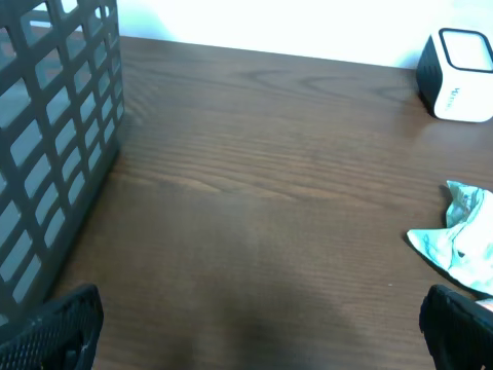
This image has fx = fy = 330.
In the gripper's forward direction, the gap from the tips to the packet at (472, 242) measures 15.0 cm.
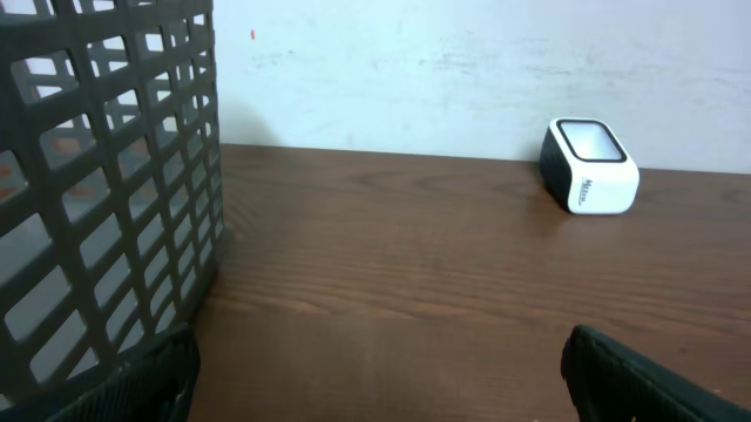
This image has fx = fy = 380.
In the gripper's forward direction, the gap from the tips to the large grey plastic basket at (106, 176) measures 8.8 cm.
